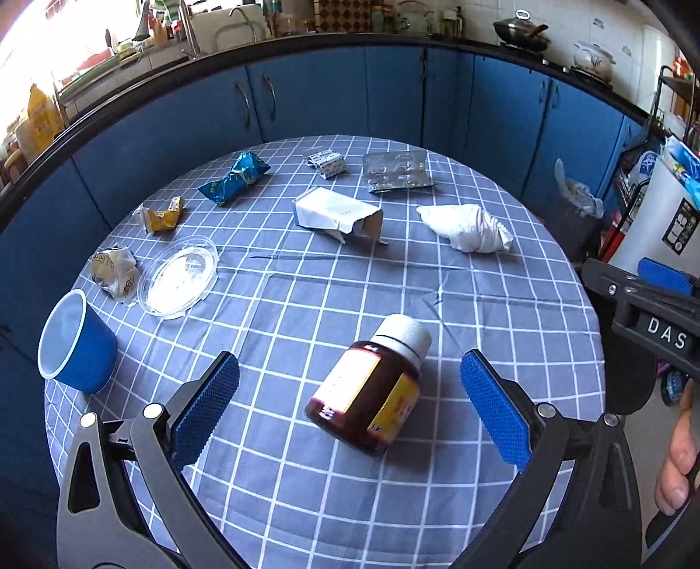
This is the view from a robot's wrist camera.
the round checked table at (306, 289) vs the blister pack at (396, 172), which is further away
The blister pack
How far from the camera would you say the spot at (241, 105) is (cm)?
42.5 centimetres
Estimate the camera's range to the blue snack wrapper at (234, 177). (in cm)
26.5 centimetres
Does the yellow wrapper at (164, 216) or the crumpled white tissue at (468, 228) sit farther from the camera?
The yellow wrapper
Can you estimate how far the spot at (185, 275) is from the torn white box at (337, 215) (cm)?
14.6 centimetres
